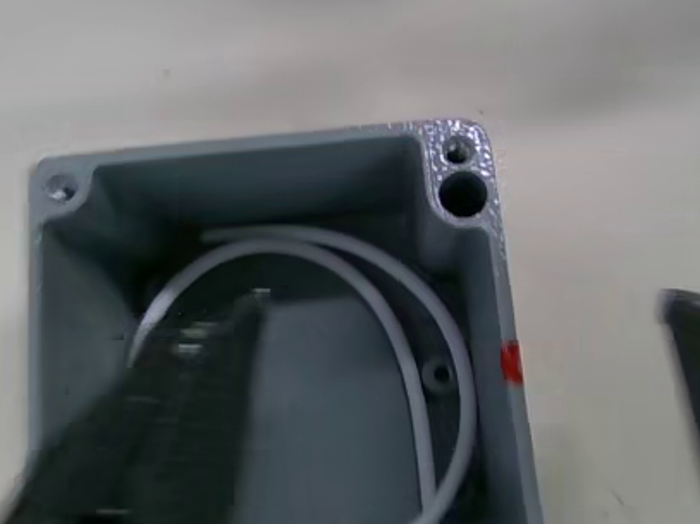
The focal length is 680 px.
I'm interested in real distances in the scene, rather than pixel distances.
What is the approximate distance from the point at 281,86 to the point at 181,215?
0.149 feet

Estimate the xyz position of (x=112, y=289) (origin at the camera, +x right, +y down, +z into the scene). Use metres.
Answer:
(-0.045, 0.005, 0.131)

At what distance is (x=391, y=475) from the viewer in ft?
0.451

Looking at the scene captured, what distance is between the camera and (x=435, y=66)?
16.0 cm

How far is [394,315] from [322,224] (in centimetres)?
2.5

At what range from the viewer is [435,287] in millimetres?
140

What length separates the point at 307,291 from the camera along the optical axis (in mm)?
146

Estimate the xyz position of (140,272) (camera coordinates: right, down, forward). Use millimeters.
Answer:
(-42, 2, 138)

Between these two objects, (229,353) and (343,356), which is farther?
(343,356)

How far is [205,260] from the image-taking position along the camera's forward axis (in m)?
0.135

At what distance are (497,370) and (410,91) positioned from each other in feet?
0.247

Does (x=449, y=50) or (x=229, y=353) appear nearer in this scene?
(x=229, y=353)

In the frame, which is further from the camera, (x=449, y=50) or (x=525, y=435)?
(x=449, y=50)

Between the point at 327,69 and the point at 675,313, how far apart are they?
0.100 meters

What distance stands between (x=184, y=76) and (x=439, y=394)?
96 mm

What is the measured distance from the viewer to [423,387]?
0.138m

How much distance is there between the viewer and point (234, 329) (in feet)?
0.310

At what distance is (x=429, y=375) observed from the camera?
0.450ft

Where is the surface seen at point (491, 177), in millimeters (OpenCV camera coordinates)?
(24, -14, 112)

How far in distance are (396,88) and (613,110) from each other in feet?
0.167

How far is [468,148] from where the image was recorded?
11.4 centimetres
